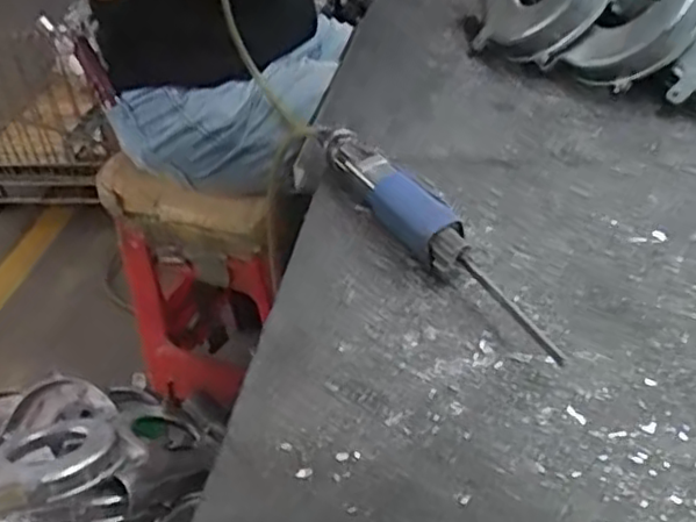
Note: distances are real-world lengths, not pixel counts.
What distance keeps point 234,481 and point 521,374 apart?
0.162 m

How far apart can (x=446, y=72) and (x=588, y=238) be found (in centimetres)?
30.1

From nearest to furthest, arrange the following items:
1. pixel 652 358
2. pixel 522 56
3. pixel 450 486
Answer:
pixel 450 486 → pixel 652 358 → pixel 522 56

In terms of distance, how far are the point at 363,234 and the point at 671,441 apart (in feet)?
0.808

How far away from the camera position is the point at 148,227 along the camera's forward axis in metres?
1.121

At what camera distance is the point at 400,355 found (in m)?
0.425

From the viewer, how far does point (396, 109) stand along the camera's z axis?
0.664 m

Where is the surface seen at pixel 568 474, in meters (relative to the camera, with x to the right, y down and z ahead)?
(0.105, 0.102, 0.346)

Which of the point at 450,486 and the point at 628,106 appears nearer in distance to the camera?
the point at 450,486

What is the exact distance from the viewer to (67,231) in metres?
1.904

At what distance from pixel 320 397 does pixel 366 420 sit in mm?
30

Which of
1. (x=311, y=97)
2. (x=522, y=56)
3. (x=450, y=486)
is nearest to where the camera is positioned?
(x=450, y=486)

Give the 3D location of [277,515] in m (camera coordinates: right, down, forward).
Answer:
(-0.033, 0.120, 0.351)

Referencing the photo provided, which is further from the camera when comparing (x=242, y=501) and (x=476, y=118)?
(x=476, y=118)

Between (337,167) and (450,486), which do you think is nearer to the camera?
(450,486)

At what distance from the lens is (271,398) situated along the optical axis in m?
0.407

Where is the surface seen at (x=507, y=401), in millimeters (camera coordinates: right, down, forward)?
(84, 74, 390)

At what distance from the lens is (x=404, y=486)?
35.3 centimetres

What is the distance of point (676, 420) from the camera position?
1.198ft

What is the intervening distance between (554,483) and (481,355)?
3.65 inches

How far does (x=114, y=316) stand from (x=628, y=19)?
151.0 cm

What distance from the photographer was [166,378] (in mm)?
1182

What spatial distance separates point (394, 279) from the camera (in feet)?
1.573
